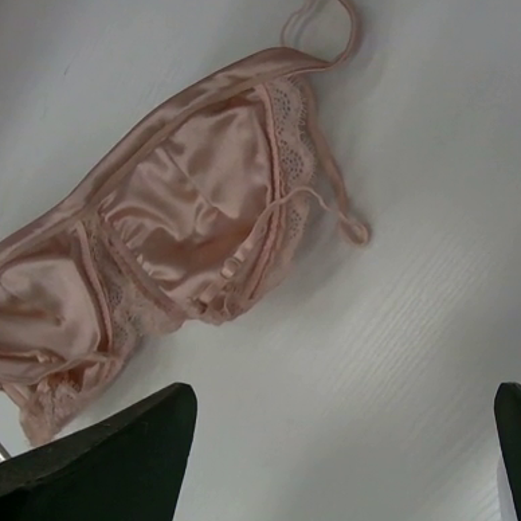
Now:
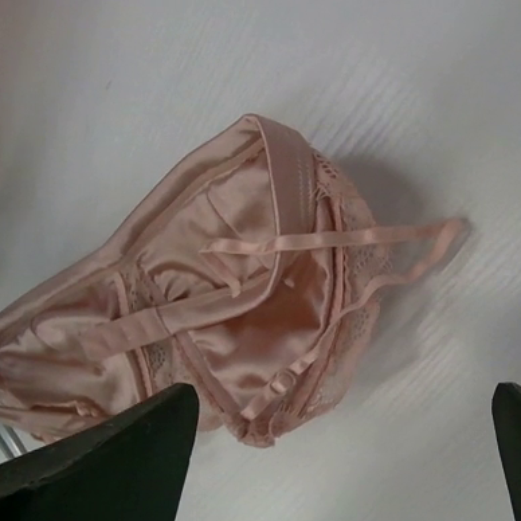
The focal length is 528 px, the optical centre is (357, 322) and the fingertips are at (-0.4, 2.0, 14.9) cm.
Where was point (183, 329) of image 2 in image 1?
[139, 264]
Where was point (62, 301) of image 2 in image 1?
[27, 251]
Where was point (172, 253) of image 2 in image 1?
[131, 199]
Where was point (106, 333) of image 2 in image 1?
[68, 280]
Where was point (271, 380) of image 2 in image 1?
[221, 271]
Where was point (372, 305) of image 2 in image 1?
[302, 206]
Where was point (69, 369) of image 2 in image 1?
[30, 321]
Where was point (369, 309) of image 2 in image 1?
[301, 211]
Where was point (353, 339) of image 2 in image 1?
[289, 239]
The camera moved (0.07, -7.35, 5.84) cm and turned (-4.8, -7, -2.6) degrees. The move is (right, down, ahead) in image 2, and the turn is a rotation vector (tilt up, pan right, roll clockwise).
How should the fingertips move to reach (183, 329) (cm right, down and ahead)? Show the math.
Same point in image 1: (139, 264)
Lens distortion: small
With the camera's turn undone = (139, 264) rotated by (4.8, 7, 2.6) degrees = (213, 214)
Shift in y = 214 − 329 = -115 px
Pixels from centre = 214 − 322 = -108 px
Depth = (focal length × move down − pixels from centre × move ahead) / shift = (528 × (-7.35) − (-108) × 5.84) / (-115) = (-3880.8 − (-630.72)) / (-115) = -3250.08 / (-115) = 28.3 cm
Right of the camera = (x − centre x) × depth / focal length = (183 − 357) × 28.3 / 528 = -9.3 cm
Down from the camera = (y − centre y) × depth / focal length = (329 − 322) × 28.3 / 528 = 0.4 cm
From the fingertips = (right, down, depth) − fingertips = (-9.3, 0.4, 28.3) − (-0.4, 2.0, 14.9) = (-8.9, -1.6, 13.4) cm
Would closing now pinch that exact spot? no
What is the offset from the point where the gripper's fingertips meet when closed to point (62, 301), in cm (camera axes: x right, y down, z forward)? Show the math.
Same point in image 1: (27, 251)
Lens distortion: small
With the camera's turn undone = (27, 251) rotated by (4.8, 7, 2.6) degrees = (111, 199)
Shift in y = 199 − 301 = -102 px
Pixels from centre = 199 − 322 = -123 px
Depth = (focal length × move down − pixels from centre × move ahead) / shift = (528 × (-7.35) − (-123) × 5.84) / (-102) = (-3880.8 − (-718.32)) / (-102) = -3162.48 / (-102) = 31.0 cm
Right of the camera ≈ -17.5 cm
Down from the camera ≈ -1.3 cm
From the fingertips = (right, down, depth) − fingertips = (-17.5, -1.3, 31.0) − (-0.4, 2.0, 14.9) = (-17.1, -3.3, 16.1) cm
Would closing now pinch that exact spot? no
